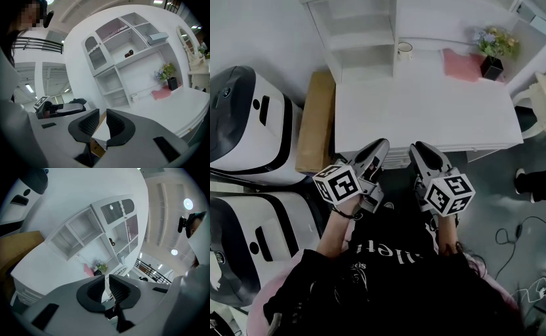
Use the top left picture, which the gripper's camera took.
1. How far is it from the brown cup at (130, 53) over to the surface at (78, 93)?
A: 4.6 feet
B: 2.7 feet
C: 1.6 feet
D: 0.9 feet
A
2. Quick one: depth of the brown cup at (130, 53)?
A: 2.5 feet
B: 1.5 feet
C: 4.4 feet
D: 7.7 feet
B
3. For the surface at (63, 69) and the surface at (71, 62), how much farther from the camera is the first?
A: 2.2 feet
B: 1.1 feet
A
